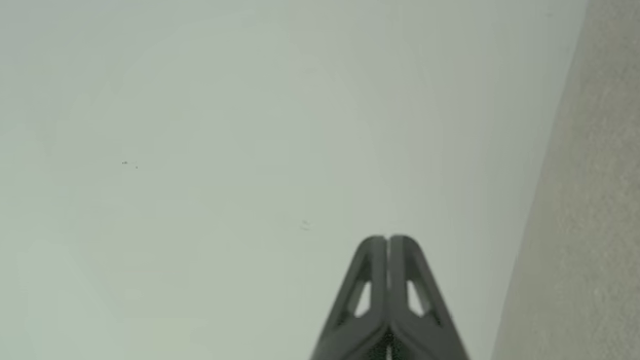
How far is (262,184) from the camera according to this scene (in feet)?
2.352

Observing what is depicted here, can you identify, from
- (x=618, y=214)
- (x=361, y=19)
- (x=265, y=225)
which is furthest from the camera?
(x=265, y=225)

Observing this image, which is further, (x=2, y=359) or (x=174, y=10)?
(x=2, y=359)

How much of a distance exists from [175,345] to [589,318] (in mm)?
756

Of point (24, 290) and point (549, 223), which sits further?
point (24, 290)

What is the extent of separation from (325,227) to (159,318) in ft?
1.113

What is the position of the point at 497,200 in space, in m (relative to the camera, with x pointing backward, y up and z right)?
(-0.682, -0.025, 0.247)

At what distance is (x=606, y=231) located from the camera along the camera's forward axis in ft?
0.903

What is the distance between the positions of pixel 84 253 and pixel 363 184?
44.0 centimetres

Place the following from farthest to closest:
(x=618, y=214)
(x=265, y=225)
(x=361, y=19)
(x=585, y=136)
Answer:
(x=265, y=225)
(x=361, y=19)
(x=585, y=136)
(x=618, y=214)

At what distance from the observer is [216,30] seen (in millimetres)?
614

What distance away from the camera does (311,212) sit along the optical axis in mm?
732

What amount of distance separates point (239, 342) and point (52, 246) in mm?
327

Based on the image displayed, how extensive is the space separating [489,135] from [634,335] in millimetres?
430

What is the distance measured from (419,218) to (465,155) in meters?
0.117

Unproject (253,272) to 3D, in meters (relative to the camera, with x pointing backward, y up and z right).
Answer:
(-0.799, -0.143, -0.104)

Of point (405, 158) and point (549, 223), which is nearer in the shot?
point (549, 223)

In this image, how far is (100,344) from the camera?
2.838 feet

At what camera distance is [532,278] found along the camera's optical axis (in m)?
0.409

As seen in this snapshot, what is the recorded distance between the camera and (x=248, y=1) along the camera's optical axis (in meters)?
0.594

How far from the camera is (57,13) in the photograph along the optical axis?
625 millimetres

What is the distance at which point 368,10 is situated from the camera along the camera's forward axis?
1.906 ft

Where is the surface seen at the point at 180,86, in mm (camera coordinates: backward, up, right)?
(-656, 115, -170)
